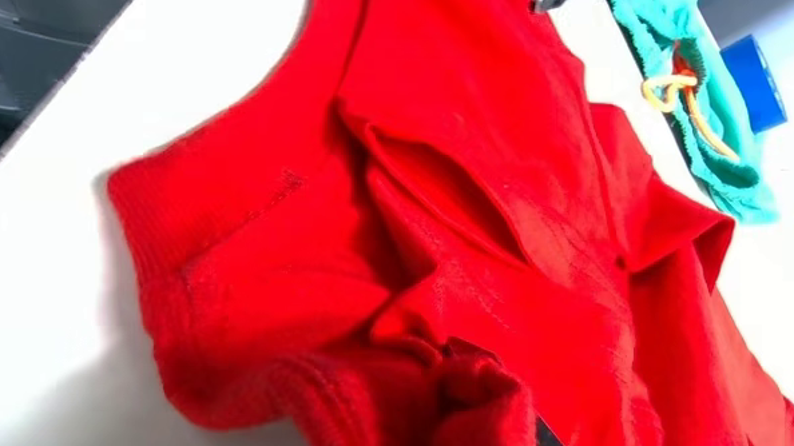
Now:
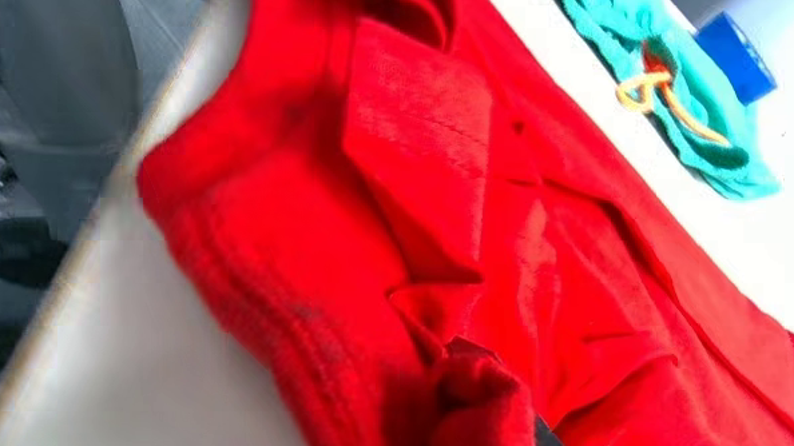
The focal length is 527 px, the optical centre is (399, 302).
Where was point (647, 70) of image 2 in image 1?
[675, 72]
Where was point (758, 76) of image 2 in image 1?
[773, 106]
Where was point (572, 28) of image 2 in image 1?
[610, 11]
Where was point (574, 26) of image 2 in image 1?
[612, 9]
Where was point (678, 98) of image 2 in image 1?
[699, 107]
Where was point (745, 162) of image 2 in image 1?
[753, 183]
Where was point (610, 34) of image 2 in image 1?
[645, 26]
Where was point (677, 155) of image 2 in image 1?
[688, 164]
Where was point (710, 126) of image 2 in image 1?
[724, 140]
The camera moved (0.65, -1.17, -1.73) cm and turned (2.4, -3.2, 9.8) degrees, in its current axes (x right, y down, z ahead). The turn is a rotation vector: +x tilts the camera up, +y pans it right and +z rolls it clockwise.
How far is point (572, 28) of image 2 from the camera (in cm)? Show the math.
Same point in image 1: (610, 11)
Lens distortion: small
Without the rotation = (610, 11) rotated by (-2.4, 3.2, -9.8) degrees = (588, 0)
Disparity in y = 0 - 28 = -28 px
Pixels from centre = 0 - 302 = -302 px
Depth = (focal length × move down - pixels from centre × move ahead) / disparity = (527 × (-1.17) - (-302) × (-1.73)) / (-28) = (-616.59 - 522.46) / (-28) = -1139.05 / (-28) = 40.7 cm
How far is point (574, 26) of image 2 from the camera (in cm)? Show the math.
Same point in image 1: (612, 9)
Lens distortion: small
Without the rotation = (612, 9) rotated by (-2.4, 3.2, -9.8) degrees = (590, -3)
Disparity in y = -3 - 26 = -29 px
Pixels from centre = -3 - 302 = -305 px
Depth = (focal length × move down - pixels from centre × move ahead) / disparity = (527 × (-1.17) - (-305) × (-1.73)) / (-29) = (-616.59 - 527.65) / (-29) = -1144.24 / (-29) = 39.5 cm
